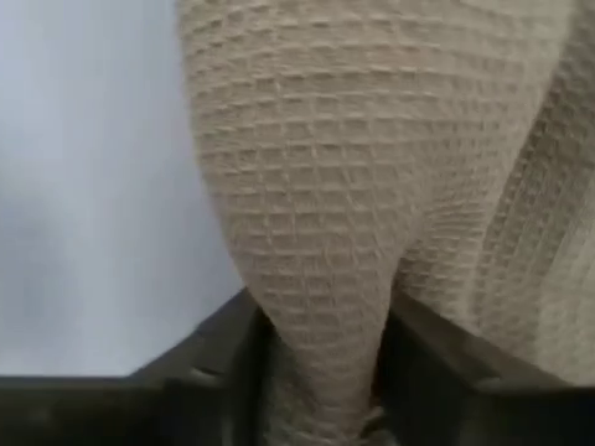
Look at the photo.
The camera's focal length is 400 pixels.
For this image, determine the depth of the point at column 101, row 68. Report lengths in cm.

10.7 cm

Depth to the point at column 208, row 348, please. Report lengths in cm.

6.5 cm

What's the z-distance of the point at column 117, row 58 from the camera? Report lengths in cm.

10.5 cm

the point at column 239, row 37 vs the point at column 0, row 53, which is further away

the point at column 0, row 53

